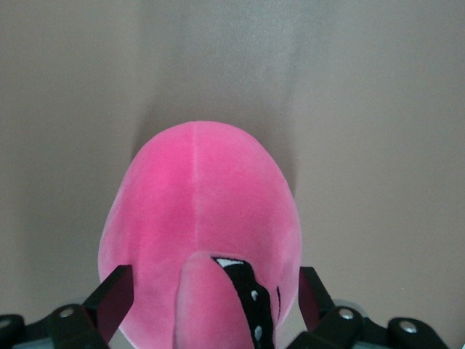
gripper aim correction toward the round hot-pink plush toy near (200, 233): 0.007 m left, then 0.035 m up
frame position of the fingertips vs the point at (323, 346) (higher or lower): higher
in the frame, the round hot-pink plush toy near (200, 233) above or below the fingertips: above
